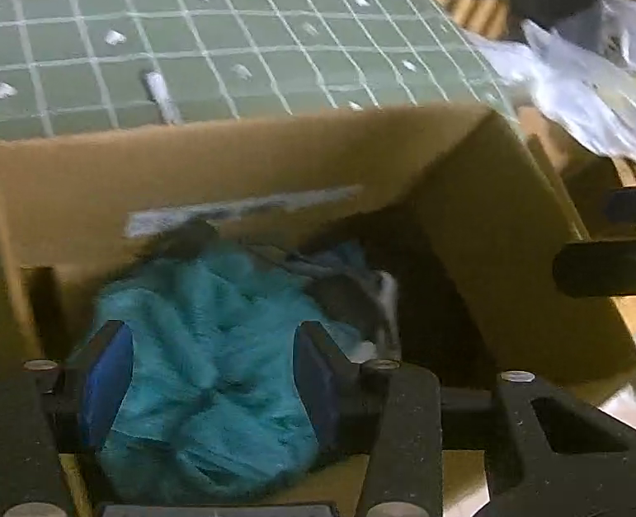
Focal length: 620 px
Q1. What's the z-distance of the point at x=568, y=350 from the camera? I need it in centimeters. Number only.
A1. 31.0

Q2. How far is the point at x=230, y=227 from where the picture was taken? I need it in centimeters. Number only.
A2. 29.2

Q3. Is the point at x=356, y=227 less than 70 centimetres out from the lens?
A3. Yes.

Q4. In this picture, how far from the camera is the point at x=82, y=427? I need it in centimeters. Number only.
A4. 9.9

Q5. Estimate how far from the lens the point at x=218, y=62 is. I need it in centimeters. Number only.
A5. 47.9

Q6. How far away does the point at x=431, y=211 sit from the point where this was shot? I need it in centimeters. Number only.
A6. 36.2

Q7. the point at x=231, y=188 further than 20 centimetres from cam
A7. Yes.

